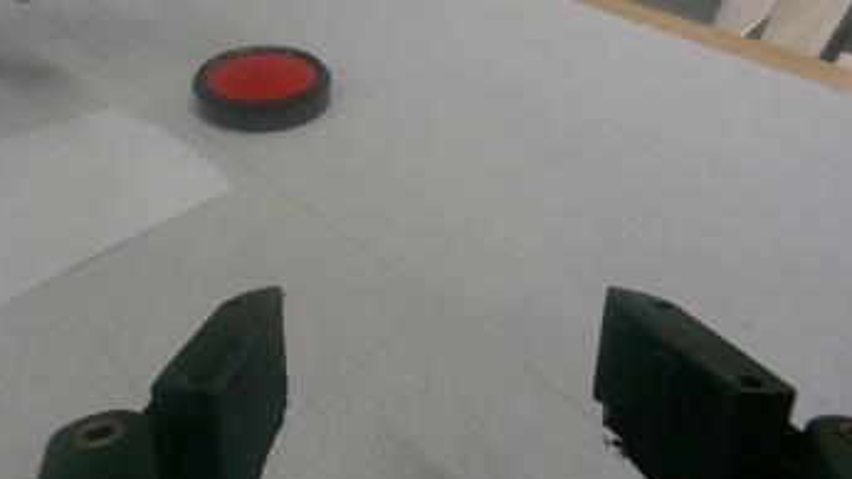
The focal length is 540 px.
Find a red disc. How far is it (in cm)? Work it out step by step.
Position in the image: (255, 77)
Edges: (208, 76), (317, 76)
Span in the image = 317 − 208 = 109 px
True span ≈ 5.5 cm
Distance from the camera = focal length × true span / span in the image = 540 × 5.5 / 109 = 27.2 cm
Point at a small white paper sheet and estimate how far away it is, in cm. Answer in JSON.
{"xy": [3, 216], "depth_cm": 21.0}
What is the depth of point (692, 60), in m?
0.329
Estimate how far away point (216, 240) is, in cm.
20.5
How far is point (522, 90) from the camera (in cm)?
29.6
